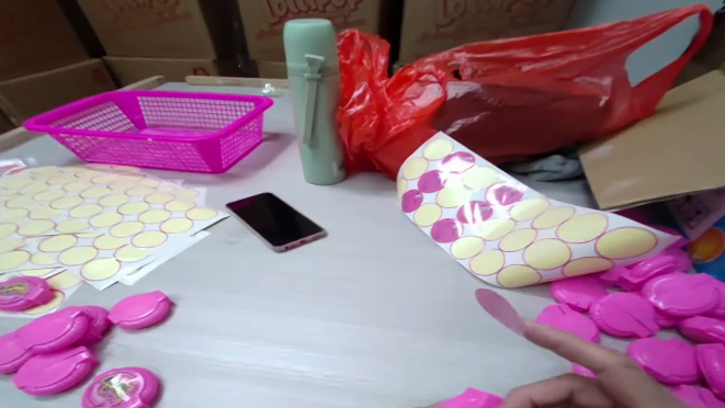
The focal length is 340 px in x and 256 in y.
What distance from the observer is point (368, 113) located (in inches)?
19.25

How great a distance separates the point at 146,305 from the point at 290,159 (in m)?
0.45

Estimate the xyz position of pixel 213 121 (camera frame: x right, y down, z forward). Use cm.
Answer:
(-31.3, -21.9, 81.4)

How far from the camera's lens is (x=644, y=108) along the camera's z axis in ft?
1.71

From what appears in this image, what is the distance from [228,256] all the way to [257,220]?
22.4 cm

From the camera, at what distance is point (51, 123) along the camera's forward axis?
0.65 metres

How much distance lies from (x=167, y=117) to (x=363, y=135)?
520mm

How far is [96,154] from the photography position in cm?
65.6

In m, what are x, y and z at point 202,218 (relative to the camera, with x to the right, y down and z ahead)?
(-0.220, 0.027, 0.481)

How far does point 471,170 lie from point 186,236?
38.0cm

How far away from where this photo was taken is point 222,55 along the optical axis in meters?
1.60

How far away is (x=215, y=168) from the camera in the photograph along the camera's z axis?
2.016 feet

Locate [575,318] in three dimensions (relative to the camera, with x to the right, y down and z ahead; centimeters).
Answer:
(20.4, 14.2, 30.7)

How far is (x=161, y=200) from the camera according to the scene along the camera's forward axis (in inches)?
20.45

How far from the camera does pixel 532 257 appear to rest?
1.127ft

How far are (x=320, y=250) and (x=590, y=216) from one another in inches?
11.21

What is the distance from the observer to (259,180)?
1.991 feet
